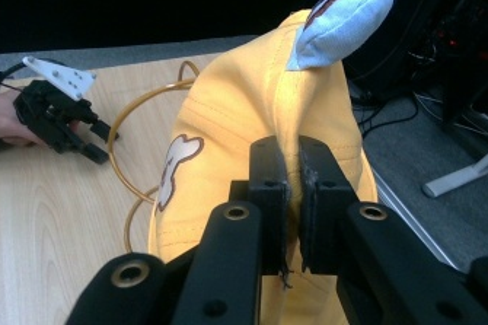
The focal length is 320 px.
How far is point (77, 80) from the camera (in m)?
0.413
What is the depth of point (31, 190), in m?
0.437
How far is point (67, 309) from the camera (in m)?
0.356
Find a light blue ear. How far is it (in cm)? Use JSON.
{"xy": [348, 15], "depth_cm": 9.7}
